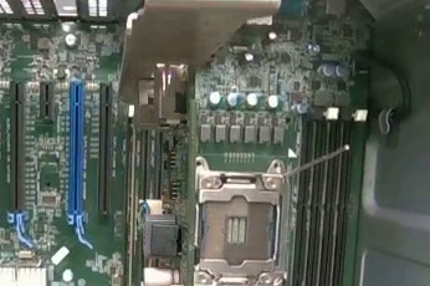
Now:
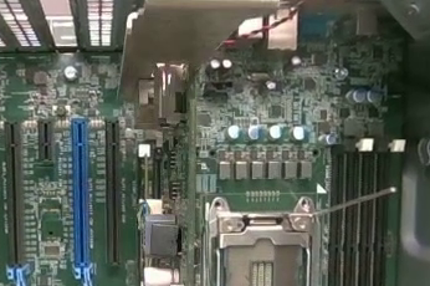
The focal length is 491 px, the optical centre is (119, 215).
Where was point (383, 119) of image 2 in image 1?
[350, 93]
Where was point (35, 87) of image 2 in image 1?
[38, 52]
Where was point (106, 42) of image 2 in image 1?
[103, 14]
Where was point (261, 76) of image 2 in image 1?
[241, 49]
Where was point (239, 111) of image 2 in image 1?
[220, 80]
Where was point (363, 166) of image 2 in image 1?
[330, 133]
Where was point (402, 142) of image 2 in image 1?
[364, 112]
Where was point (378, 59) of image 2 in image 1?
[347, 37]
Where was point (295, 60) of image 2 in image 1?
[272, 35]
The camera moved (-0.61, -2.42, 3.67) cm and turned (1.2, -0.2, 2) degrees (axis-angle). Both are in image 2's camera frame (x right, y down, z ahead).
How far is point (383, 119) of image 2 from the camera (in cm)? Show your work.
Match in image 1: (350, 93)
Lens distortion: small
Without the rotation = (350, 93) rotated by (-1.2, 0.2, -2) degrees = (347, 96)
Disparity in x = 347 - 383 = -36 px
Pixels from centre = 347 - 119 = 228 px
Depth = (focal length * move right - pixels from centre * move ahead) / disparity = (491 * (-0.61) - 228 * 3.67) / (-36) = (-299.51 - 836.76) / (-36) = -1136.27 / (-36) = 31.6 cm
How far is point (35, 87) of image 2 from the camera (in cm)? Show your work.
Match in image 1: (38, 52)
Lens distortion: small
Without the rotation = (38, 52) rotated by (-1.2, 0.2, -2) degrees = (35, 66)
Disparity in y = 66 - 87 = -21 px
Pixels from centre = 66 - 215 = -149 px
Depth = (focal length * move down - pixels from centre * move ahead) / disparity = (491 * (-2.42) - (-149) * 3.67) / (-21) = (-1188.22 - (-546.83)) / (-21) = -641.39 / (-21) = 30.5 cm
